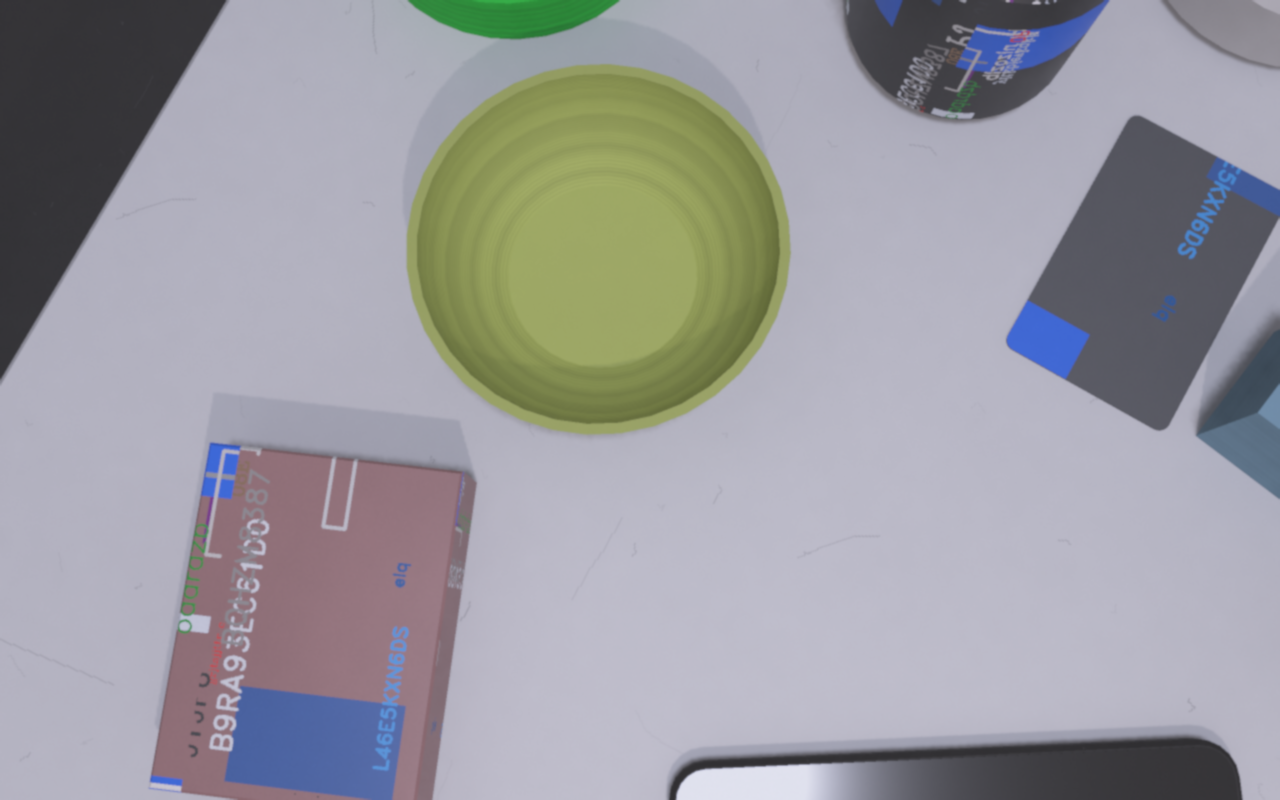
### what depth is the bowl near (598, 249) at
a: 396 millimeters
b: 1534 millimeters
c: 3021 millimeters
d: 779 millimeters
a

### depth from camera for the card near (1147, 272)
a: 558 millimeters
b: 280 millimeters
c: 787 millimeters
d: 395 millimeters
d

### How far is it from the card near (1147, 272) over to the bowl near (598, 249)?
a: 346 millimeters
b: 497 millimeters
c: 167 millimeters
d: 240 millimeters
c

